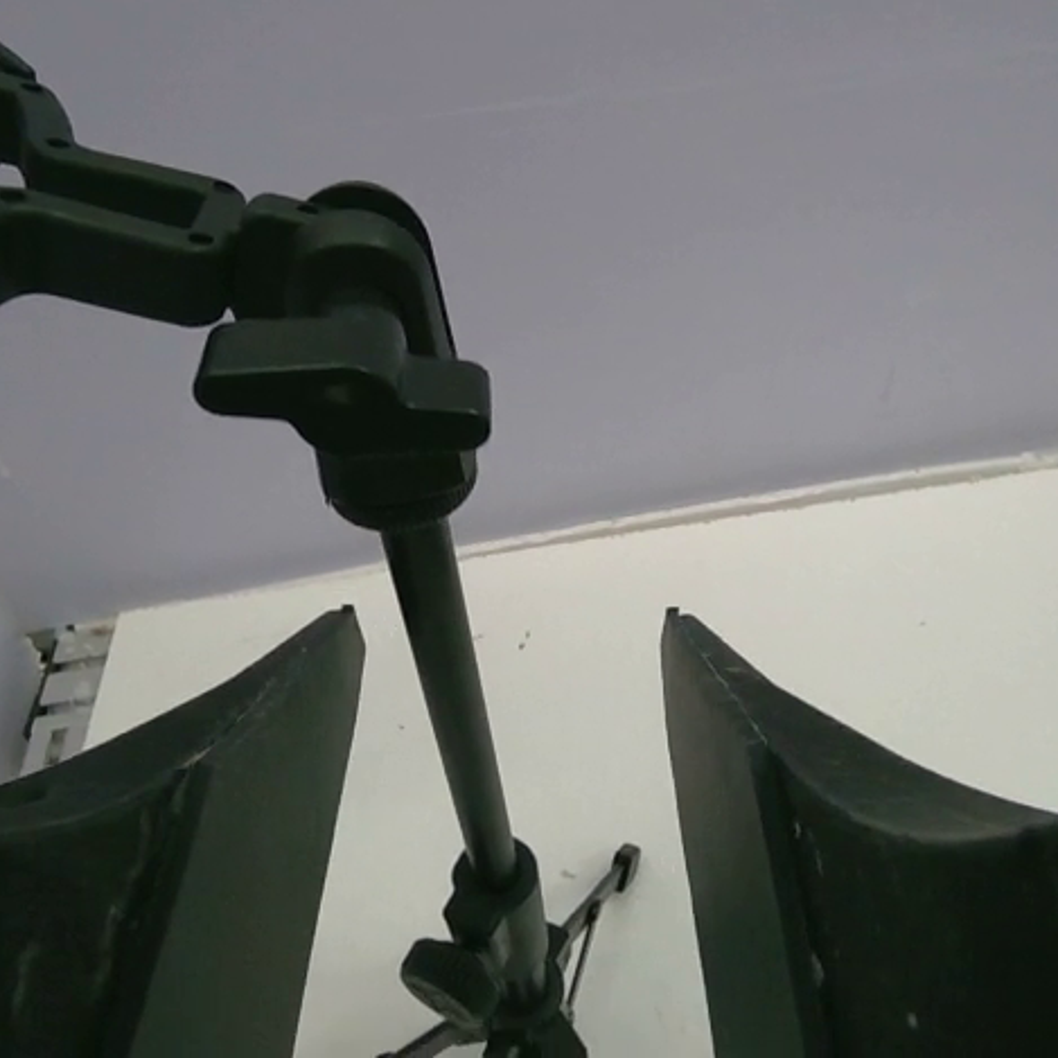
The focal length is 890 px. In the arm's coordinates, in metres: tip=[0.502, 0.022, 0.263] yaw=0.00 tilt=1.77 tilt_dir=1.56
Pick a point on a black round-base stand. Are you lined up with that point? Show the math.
Black round-base stand: at (504, 991)
Where the gripper would land, going straight down: (544, 883)
Error right in the image ≈ -0.012 m
Error up in the image ≈ -0.012 m
Image right, in the arm's axes = (cos(yaw), sin(yaw)) = (cos(0.00), sin(0.00)) = (1.000, 0.000)
Image up, in the arm's axes = (-sin(yaw), cos(yaw)) = (0.000, 1.000)
Move = error right × image right + error up × image up = -0.012 × (1.000, 0.000) + (-0.012) × (0.000, 1.000) = (-0.012, -0.012) m
Target = tip + move = (0.502, 0.022) + (-0.012, -0.012) = (0.490, 0.010) m
Length of the move = √((-0.012)² + (-0.012)²) = 0.017 m
Lined up (within 0.02 m)? 0.017 < 0.02, so yes
